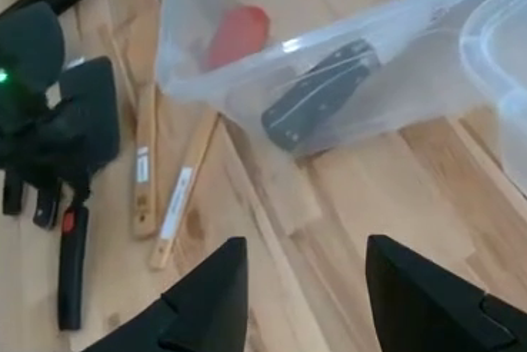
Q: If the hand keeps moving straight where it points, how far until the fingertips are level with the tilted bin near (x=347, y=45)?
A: Around 18.3 cm forward.
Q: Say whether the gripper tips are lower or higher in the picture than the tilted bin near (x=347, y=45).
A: The gripper tips are lower in the picture.
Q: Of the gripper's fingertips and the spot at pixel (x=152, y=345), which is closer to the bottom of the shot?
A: The spot at pixel (x=152, y=345) is closer to the bottom edge than the gripper's fingertips.
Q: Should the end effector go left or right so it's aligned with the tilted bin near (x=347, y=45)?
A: Going by the photo, right.
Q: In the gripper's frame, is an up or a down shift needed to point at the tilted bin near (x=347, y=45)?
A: You'd move up.
